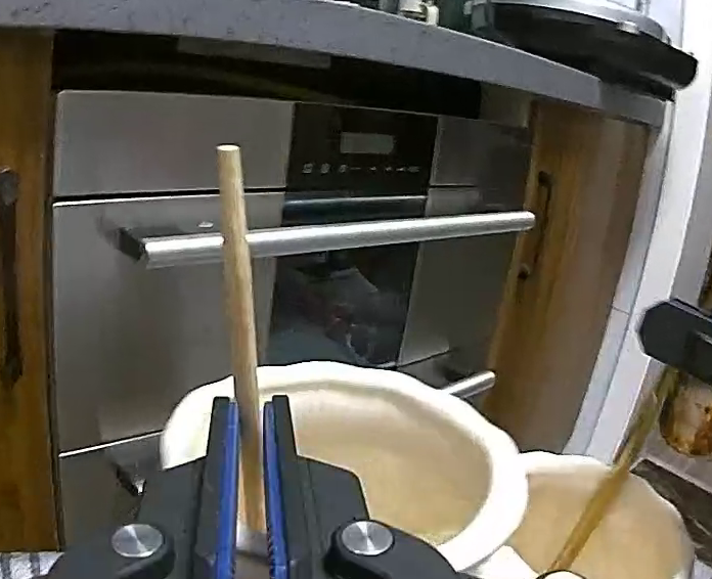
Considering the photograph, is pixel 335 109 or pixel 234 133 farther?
pixel 335 109

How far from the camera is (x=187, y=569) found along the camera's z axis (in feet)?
0.248

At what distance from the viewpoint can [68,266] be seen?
1.348 ft

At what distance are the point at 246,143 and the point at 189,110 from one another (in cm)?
5.9

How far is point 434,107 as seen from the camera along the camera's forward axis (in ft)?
2.204

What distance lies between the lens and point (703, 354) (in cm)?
17.4

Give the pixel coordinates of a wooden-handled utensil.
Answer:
(237, 291)

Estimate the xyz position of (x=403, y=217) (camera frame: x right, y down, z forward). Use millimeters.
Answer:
(49, -73, 642)

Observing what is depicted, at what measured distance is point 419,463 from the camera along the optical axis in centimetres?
16.9

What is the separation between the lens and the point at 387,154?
23.50 inches

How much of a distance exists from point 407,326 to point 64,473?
1.311 ft

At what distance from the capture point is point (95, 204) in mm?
411

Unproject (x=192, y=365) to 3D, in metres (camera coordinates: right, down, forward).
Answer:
(-0.137, 0.066, 0.521)

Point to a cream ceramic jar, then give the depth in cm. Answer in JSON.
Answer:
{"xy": [416, 463], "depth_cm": 17.0}

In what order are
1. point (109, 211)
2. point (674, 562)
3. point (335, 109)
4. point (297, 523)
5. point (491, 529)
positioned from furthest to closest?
point (335, 109)
point (109, 211)
point (674, 562)
point (491, 529)
point (297, 523)

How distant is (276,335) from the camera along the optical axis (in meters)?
0.574

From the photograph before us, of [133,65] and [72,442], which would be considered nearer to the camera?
[133,65]

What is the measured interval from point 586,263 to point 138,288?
2.548ft

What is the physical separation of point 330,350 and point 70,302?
0.931ft
